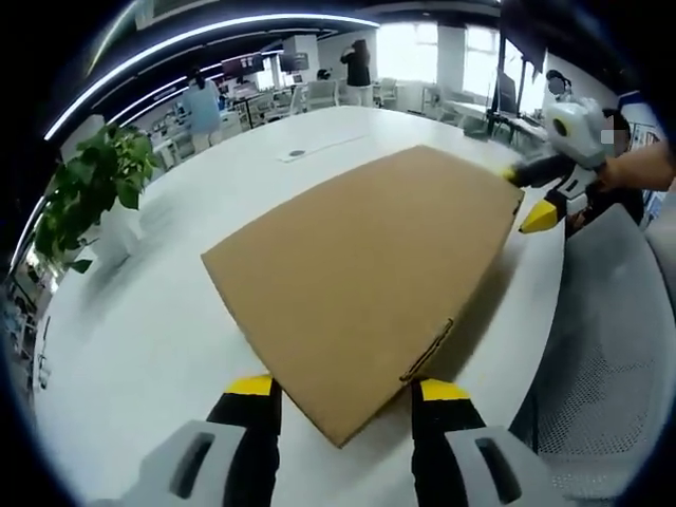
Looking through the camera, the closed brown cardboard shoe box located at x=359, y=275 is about 11.8 centimetres away.
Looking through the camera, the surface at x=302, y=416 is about 15.4 centimetres away.
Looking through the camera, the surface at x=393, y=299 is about 10.9 centimetres away.
